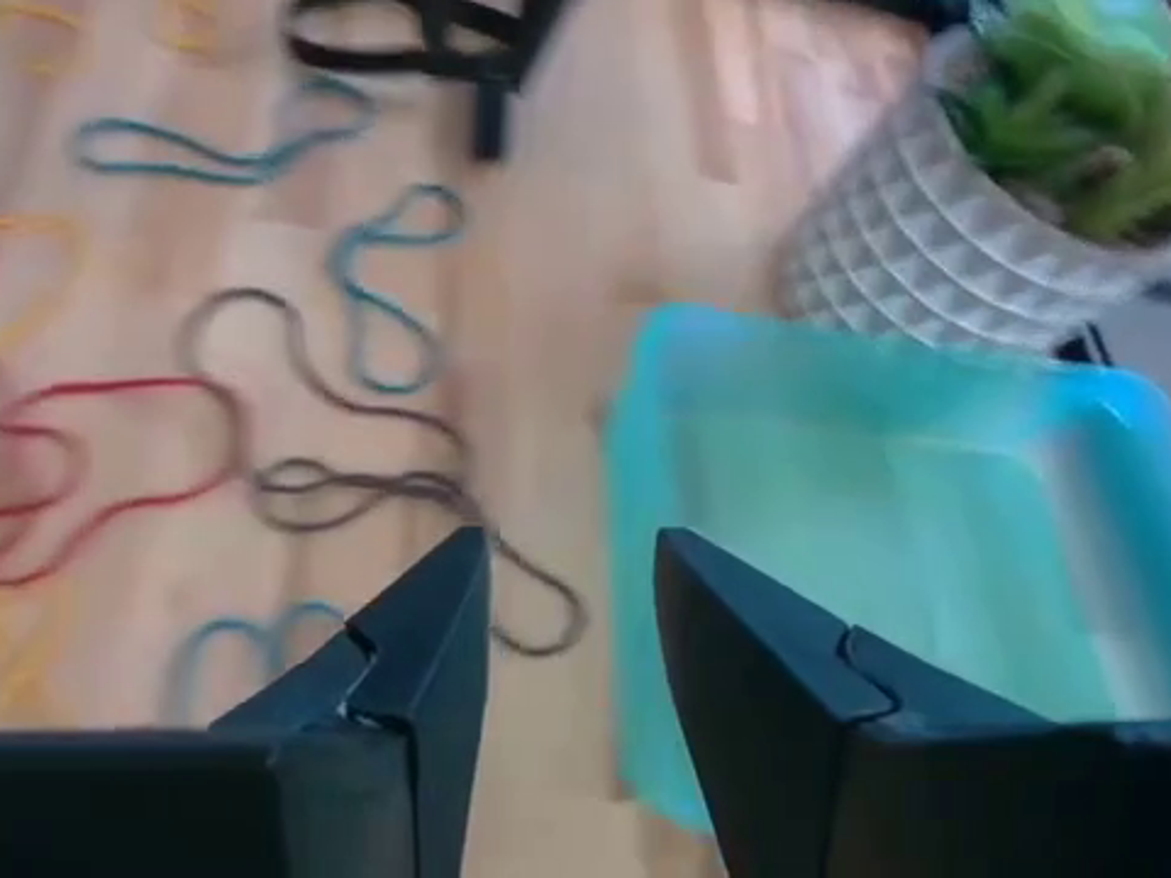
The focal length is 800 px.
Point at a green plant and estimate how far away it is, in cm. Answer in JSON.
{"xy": [1108, 132], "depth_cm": 28.7}
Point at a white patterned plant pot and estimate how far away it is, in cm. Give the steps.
Location: (923, 259)
Endpoints: (856, 151), (1050, 347)
Size in the image = √((1050 - 856)² + (347 - 151)²) = 276 px
True size ≈ 11.9 cm
Depth = focal length · true size / size in the image = 800 · 11.9 / 276 = 34.5 cm
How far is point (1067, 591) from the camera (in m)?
0.37
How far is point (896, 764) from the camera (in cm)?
5.3
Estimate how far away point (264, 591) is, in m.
0.29
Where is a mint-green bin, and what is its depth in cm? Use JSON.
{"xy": [962, 491], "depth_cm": 38.7}
